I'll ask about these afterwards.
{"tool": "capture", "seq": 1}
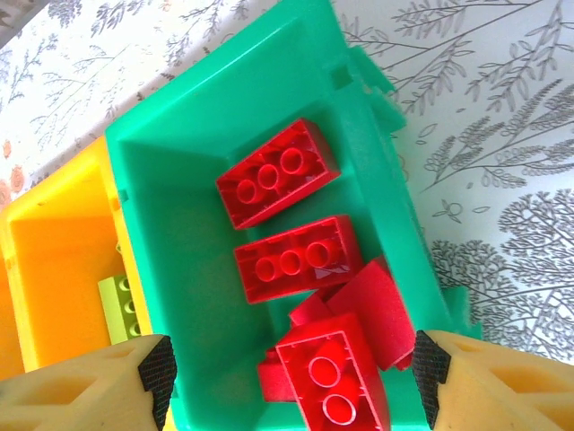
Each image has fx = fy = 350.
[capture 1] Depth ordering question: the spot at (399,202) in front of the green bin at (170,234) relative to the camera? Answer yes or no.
Yes
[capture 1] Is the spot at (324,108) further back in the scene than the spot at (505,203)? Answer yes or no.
Yes
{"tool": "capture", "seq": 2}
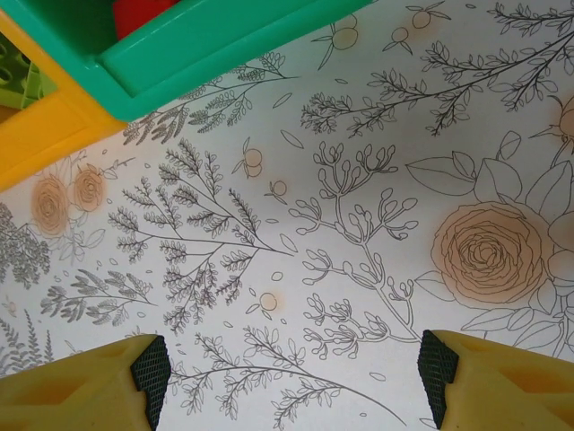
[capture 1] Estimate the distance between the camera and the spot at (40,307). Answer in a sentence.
Relative to the camera, the spot at (40,307) sits at a depth of 21.7 centimetres.
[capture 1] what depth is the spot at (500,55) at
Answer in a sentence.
The spot at (500,55) lies at roughly 15.1 centimetres from the camera.
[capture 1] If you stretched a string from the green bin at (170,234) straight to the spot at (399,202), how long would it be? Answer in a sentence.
Measured point to point, the green bin at (170,234) and the spot at (399,202) are 11.0 centimetres apart.
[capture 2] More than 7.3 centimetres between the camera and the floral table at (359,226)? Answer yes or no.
Yes
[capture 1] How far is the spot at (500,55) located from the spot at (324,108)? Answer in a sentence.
From the spot at (500,55) to the spot at (324,108) it is 8.2 centimetres.
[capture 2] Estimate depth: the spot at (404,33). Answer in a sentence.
The depth of the spot at (404,33) is 13.7 centimetres.
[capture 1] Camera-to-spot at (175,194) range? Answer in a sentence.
The photo places the spot at (175,194) at a depth of 17.5 centimetres.
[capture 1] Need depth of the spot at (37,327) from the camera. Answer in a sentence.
In camera coordinates, the spot at (37,327) has a depth of 21.3 centimetres.
